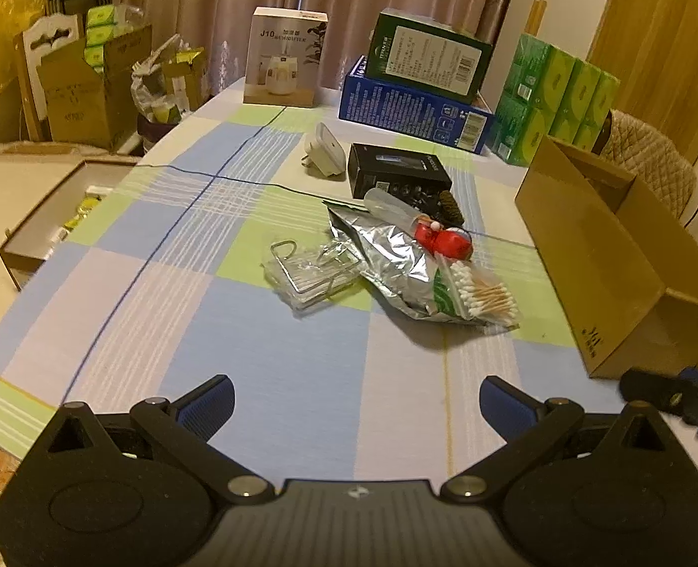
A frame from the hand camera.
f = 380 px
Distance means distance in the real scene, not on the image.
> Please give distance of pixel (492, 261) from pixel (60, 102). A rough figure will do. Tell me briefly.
The Euclidean distance from pixel (492, 261) to pixel (60, 102) measures 132 centimetres.
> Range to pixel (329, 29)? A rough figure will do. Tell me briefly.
Pixel (329, 29) lies at roughly 134 centimetres from the camera.
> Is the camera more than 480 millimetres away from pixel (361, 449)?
no
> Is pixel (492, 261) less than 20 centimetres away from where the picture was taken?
no
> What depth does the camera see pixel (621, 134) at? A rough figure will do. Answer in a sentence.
Relative to the camera, pixel (621, 134) sits at a depth of 67 centimetres.
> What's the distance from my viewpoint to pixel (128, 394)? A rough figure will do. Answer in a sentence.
From the viewpoint of this photo, pixel (128, 394) is 23 centimetres away.
